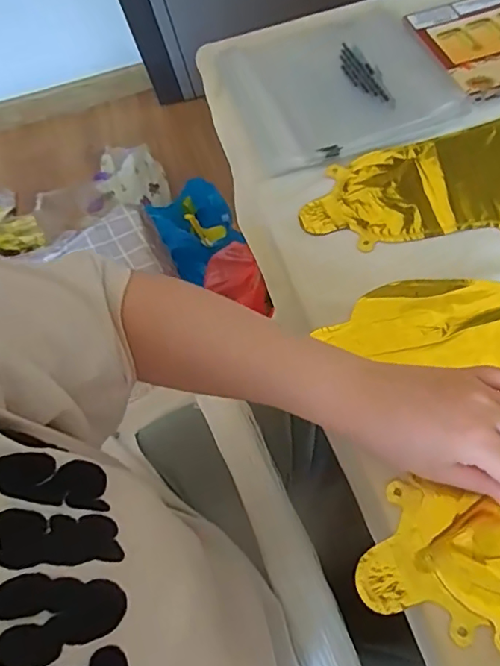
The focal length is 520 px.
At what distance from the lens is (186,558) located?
0.342 meters

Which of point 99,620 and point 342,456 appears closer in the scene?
point 99,620

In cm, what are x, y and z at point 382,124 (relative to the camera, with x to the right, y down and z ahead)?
(14.4, -22.0, 52.6)

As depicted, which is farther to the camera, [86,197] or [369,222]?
[86,197]

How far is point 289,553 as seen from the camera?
56.0 centimetres

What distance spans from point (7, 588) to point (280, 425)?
0.416 meters

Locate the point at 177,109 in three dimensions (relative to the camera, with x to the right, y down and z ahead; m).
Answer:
(-0.225, -0.770, 1.820)

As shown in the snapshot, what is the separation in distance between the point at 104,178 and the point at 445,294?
3.762 feet

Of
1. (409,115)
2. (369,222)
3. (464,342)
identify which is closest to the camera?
(464,342)

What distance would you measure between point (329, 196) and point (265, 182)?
0.224 feet

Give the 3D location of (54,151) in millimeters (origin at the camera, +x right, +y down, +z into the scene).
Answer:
(-656, -647, 1944)

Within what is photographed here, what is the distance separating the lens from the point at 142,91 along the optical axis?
192.3cm

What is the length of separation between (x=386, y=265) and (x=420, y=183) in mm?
105

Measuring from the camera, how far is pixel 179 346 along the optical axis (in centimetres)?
42.1

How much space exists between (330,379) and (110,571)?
17.6 cm

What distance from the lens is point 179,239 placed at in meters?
1.184

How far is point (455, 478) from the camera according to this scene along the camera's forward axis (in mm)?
324

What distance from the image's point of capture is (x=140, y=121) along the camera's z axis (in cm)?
185.7

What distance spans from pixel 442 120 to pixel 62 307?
41.5 cm

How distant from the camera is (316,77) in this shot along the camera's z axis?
571 mm

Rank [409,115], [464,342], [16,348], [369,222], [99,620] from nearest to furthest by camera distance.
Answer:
[99,620]
[16,348]
[464,342]
[369,222]
[409,115]

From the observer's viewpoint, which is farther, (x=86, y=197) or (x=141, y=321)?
(x=86, y=197)

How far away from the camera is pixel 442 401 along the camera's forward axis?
1.025 feet
